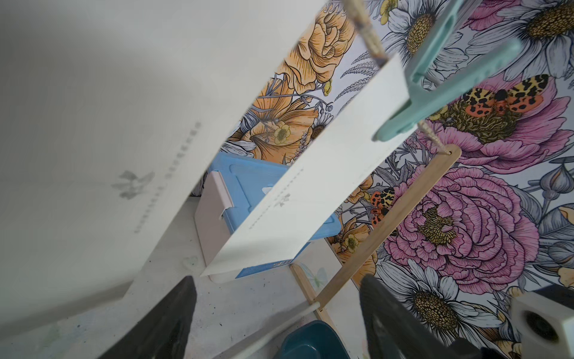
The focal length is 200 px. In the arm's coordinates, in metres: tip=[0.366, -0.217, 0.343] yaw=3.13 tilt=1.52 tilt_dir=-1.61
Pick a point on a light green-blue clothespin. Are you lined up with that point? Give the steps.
Light green-blue clothespin: at (425, 102)
Where the gripper would land if lowered vertically: below the picture
Offset right in the picture ≈ 0.022 m
Offset up in the picture ≈ 0.039 m
Picture right, in the arm's axes = (cos(yaw), sin(yaw)) = (cos(3.13), sin(3.13)) = (-1.000, 0.012)
Picture up, in the arm's axes = (-sin(yaw), cos(yaw)) = (-0.012, -1.000)
Move = offset right * picture right + offset up * picture up = 0.022 * (-1.000, 0.012) + 0.039 * (-0.012, -1.000) = (-0.022, -0.039) m
New position = tip + move = (0.366, -0.217) + (-0.022, -0.039) = (0.344, -0.256) m
Distance to move = sqrt((-0.022)^2 + (-0.039)^2) = 0.045 m
Lined up (within 0.02 m)? 0.045 >= 0.02, so no
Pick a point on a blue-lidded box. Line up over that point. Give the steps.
Blue-lidded box: at (240, 180)
Where the gripper would land if lowered vertically: below the picture
Offset right in the picture ≈ -0.002 m
Offset up in the picture ≈ 0.318 m
Picture right, in the arm's axes = (cos(yaw), sin(yaw)) = (cos(3.13), sin(3.13)) = (-1.000, 0.012)
Picture up, in the arm's axes = (-sin(yaw), cos(yaw)) = (-0.012, -1.000)
Move = offset right * picture right + offset up * picture up = -0.002 * (-1.000, 0.012) + 0.318 * (-0.012, -1.000) = (-0.002, -0.318) m
New position = tip + move = (0.366, -0.217) + (-0.002, -0.318) = (0.364, -0.535) m
Distance to move = sqrt((-0.002)^2 + (-0.318)^2) = 0.318 m
Lined up already (within 0.02 m)? 0.318 >= 0.02, so no
